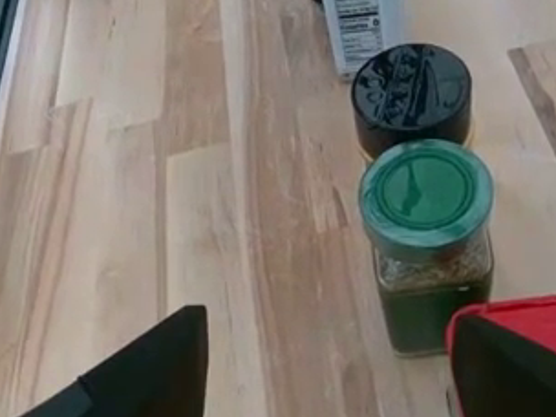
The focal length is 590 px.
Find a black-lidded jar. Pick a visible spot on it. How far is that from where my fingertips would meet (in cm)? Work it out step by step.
Where the fingertips would meet: pixel (336, 336), depth ≈ 10.9 cm
Black-lidded jar: pixel (410, 94), depth ≈ 21.9 cm
Ahead = object depth − fingertip depth = 21.9 − 10.9 = 11.0 cm
Right of the fingertips ≈ 3.8 cm
Down from the fingertips ≈ -7.1 cm
Total distance = √(ahead² + right² + down²) = √(11.0² + 3.8² + (-7.1)²) = 13.6 cm
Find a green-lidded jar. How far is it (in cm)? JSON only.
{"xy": [427, 240], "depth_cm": 19.2}
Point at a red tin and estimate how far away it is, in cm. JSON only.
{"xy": [555, 326], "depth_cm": 19.2}
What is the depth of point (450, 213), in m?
0.194
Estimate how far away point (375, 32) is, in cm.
33.6
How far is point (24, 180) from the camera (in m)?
0.407
